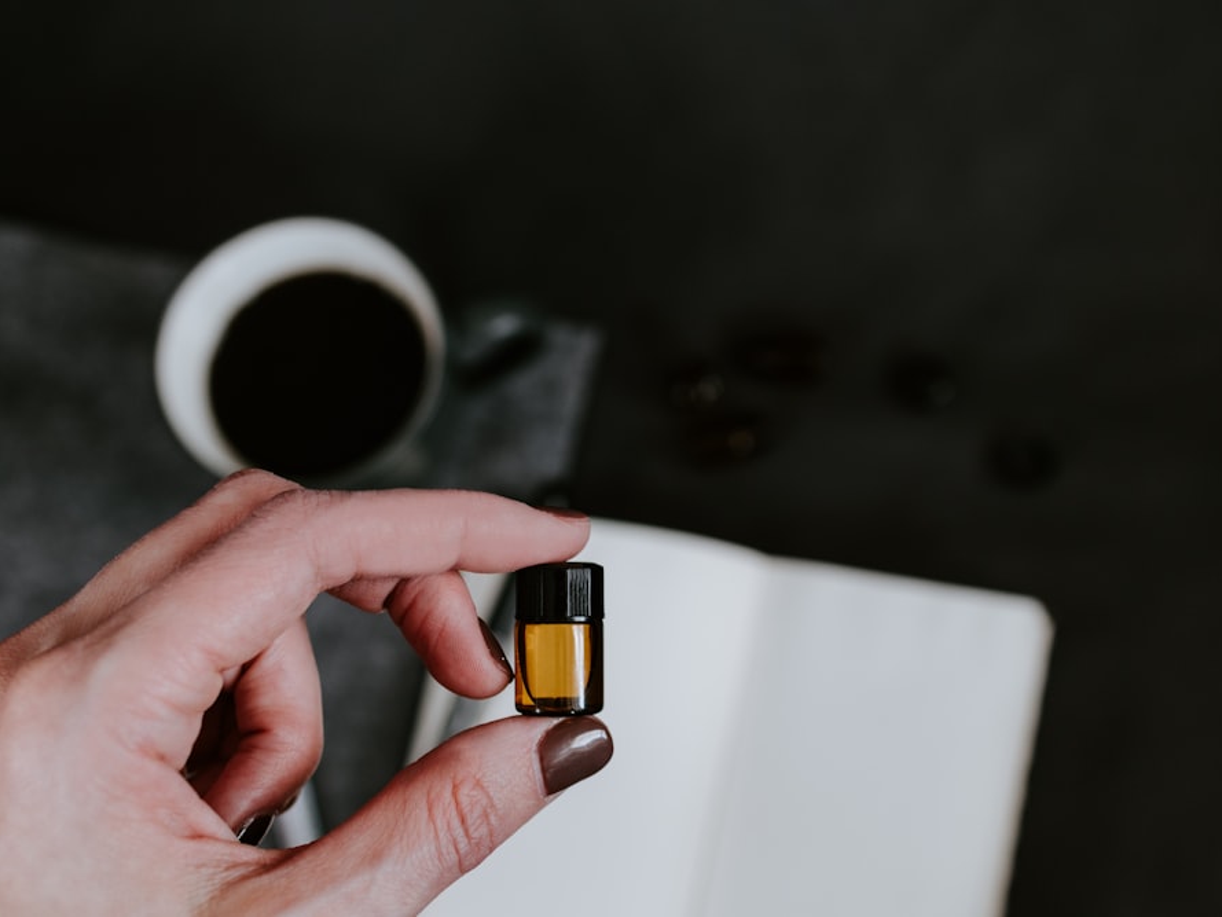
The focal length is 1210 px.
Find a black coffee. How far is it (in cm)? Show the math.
Location: (318, 374)
Edges: (227, 437), (406, 311)
Size in pixels = √((406 - 227)² + (437 - 311)²) = 219 px
Physical size ≈ 5.7 cm
Distance from the camera = focal length · physical size / size in pixels = 1210 · 5.7 / 219 = 31.5 cm
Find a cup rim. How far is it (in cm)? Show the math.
Location: (242, 285)
Edges: (154, 373), (413, 266)
Size in pixels = √((413 - 154)² + (373 - 266)²) = 280 px
Physical size ≈ 6.8 cm
Distance from the camera = focal length · physical size / size in pixels = 1210 · 6.8 / 280 = 29.4 cm
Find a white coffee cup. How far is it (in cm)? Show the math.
Location: (300, 352)
Edges: (157, 382), (443, 325)
Size in pixels = √((443 - 157)² + (382 - 325)²) = 292 px
Physical size ≈ 7.4 cm
Distance from the camera = focal length · physical size / size in pixels = 1210 · 7.4 / 292 = 30.7 cm
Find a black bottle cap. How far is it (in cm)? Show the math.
Location: (558, 593)
Edges: (516, 595), (601, 590)
Size in pixels = √((601 - 516)² + (595 - 590)²) = 85 px
Physical size ≈ 1.8 cm
Distance from the camera = focal length · physical size / size in pixels = 1210 · 1.8 / 85 = 25.6 cm
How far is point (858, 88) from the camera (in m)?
0.40
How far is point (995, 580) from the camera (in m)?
0.35
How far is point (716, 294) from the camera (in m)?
0.38
